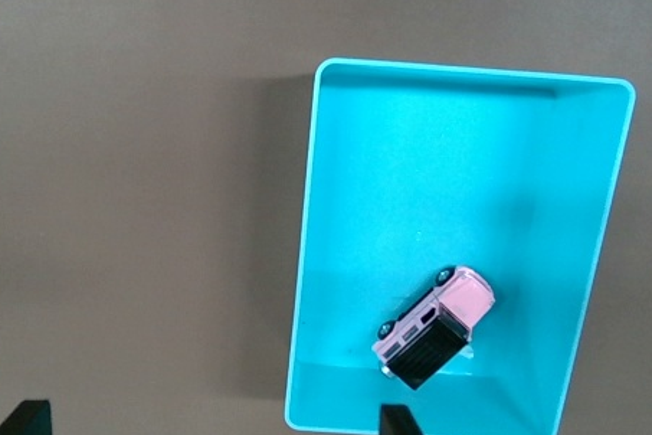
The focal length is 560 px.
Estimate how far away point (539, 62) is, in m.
0.50
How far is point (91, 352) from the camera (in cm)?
58.7
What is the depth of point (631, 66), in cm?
50.0
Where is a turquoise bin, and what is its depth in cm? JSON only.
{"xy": [442, 166], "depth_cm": 52.5}
